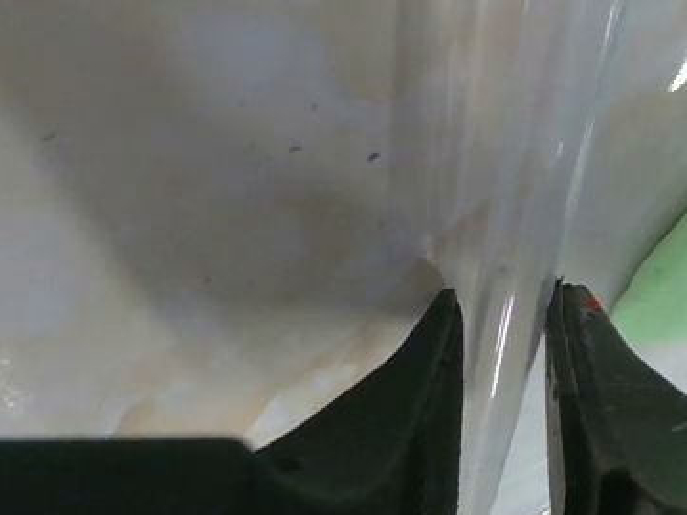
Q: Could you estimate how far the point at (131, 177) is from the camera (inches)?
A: 4.1 in
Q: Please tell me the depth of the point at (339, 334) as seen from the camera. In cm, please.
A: 14.3 cm
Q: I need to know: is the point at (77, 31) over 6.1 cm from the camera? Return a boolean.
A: true
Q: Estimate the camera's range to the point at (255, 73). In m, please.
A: 0.099 m
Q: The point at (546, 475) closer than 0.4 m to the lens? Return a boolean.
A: true
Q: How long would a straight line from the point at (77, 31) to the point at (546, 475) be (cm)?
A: 19.1 cm
